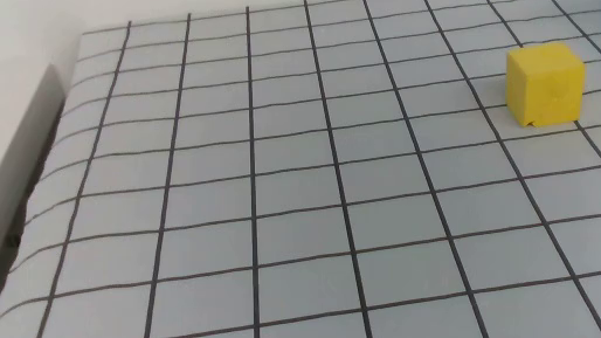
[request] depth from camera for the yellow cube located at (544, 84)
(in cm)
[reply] around 44.4 centimeters
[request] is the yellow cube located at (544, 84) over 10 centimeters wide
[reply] nope
